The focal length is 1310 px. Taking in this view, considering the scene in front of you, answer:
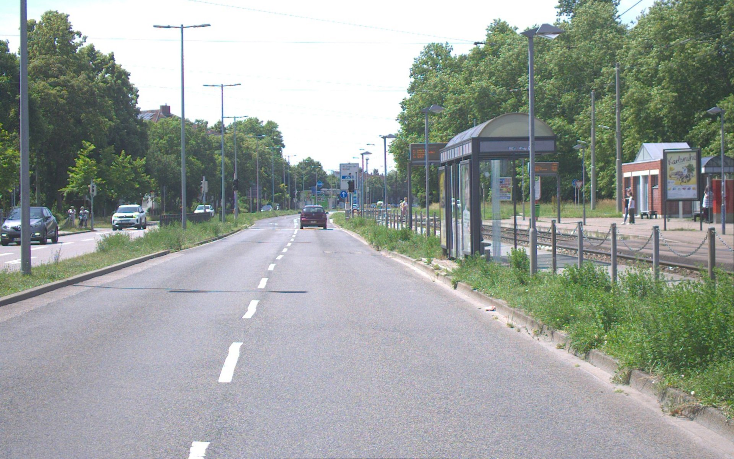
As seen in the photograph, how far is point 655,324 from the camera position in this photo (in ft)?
40.6

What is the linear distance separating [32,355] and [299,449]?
5413 mm

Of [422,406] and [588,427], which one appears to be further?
[422,406]

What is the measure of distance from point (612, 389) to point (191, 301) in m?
9.58

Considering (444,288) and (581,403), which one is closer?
(581,403)

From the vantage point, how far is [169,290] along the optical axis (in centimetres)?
2180

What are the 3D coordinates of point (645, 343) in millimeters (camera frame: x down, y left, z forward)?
(1056, -2525, 11780)

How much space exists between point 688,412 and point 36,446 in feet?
14.9

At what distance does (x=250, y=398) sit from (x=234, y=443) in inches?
71.5

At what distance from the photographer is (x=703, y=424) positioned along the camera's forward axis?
29.7 feet

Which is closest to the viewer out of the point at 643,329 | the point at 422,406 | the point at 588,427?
the point at 588,427

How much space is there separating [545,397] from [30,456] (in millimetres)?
4294

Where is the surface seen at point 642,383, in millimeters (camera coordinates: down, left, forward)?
(1316, -2320, 10941)

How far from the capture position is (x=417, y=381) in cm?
1111

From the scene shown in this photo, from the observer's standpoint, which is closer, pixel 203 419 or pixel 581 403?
pixel 203 419

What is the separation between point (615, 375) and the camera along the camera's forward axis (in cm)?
1170

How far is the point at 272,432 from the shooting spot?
8702mm

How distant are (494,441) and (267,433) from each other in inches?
58.5

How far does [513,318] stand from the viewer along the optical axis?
666 inches

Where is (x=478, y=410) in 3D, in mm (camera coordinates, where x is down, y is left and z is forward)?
(1373, -844, 9742)

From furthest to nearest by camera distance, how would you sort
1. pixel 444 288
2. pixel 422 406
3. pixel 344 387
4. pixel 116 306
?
pixel 444 288 → pixel 116 306 → pixel 344 387 → pixel 422 406

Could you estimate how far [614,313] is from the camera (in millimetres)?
12791

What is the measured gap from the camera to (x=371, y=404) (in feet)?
32.6
